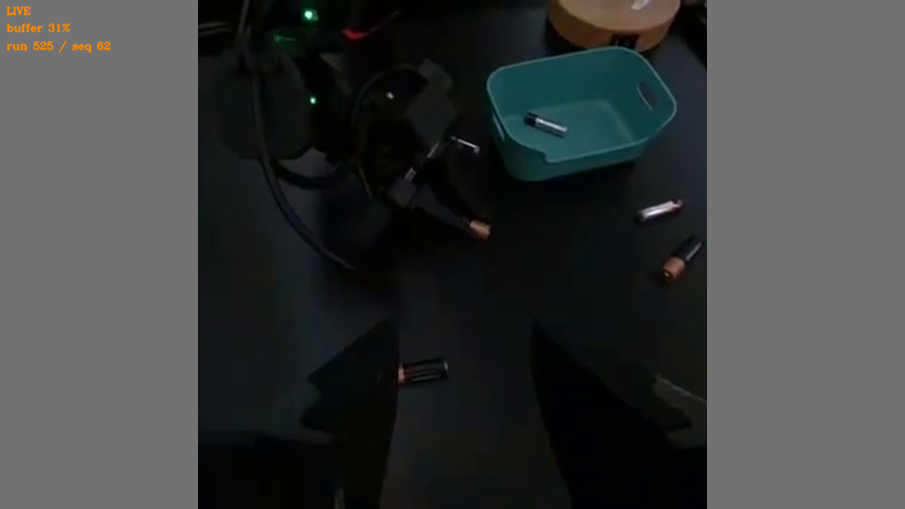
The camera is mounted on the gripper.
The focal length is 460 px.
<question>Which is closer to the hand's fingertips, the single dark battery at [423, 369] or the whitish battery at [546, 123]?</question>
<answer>the single dark battery</answer>
